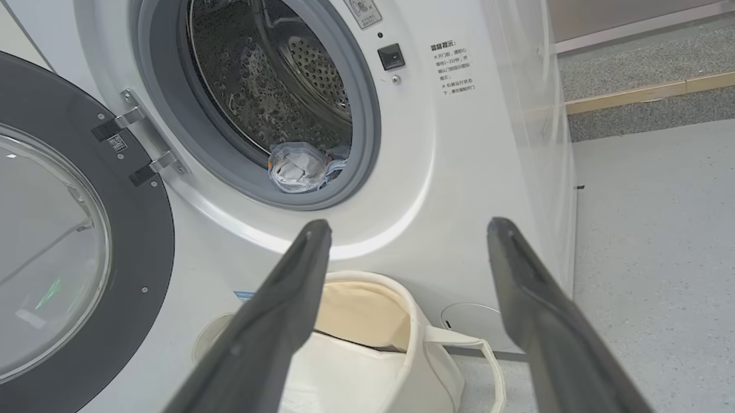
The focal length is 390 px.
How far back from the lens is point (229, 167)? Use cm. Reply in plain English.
From where the picture was taken, point (229, 167) is about 60.6 centimetres away.

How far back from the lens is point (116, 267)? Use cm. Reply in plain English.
From where the picture was taken, point (116, 267) is about 56.7 centimetres away.

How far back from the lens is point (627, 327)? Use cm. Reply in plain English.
From where the picture was taken, point (627, 327) is about 57.4 centimetres away.

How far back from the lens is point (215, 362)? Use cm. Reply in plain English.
From where the picture was taken, point (215, 362) is about 7.0 centimetres away.

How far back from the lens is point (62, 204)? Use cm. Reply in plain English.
From where the picture was taken, point (62, 204) is about 51.4 centimetres away.

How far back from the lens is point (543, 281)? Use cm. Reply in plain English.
From where the picture was taken, point (543, 281) is about 7.9 centimetres away.

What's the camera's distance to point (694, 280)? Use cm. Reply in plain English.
The photo places point (694, 280) at a depth of 58.6 centimetres.

